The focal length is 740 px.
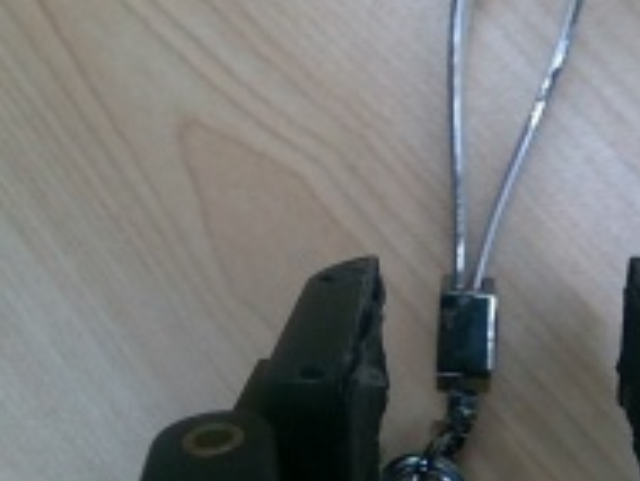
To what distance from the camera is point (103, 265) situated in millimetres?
141

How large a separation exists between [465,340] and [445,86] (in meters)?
0.047

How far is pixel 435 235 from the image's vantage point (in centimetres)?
12.8

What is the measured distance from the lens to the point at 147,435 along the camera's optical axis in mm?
135

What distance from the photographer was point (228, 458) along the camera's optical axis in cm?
6.8

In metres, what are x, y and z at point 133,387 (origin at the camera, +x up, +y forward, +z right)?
(-0.026, 0.137, -0.032)

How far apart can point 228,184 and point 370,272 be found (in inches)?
1.91

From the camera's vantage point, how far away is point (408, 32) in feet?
0.441

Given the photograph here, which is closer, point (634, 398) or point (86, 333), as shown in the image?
point (634, 398)

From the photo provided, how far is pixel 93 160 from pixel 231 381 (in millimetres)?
48

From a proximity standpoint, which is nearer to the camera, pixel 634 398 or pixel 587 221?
pixel 634 398

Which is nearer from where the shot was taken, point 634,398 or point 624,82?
point 634,398

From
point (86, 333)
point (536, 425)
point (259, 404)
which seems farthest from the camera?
point (86, 333)

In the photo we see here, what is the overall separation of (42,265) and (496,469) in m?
0.089

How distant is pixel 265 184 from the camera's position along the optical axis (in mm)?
136

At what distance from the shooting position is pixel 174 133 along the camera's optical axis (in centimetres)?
14.2

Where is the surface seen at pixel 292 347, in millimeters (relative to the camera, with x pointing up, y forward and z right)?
(-11, 79, -3)

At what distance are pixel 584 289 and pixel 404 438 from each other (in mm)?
40

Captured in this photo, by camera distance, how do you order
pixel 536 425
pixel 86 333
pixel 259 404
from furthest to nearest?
1. pixel 86 333
2. pixel 536 425
3. pixel 259 404

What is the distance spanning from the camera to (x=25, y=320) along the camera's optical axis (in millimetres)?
143

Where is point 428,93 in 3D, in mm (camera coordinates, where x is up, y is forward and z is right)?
(26, 132, 20)

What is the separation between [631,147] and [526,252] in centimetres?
2.6

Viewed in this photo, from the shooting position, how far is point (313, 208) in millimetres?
134
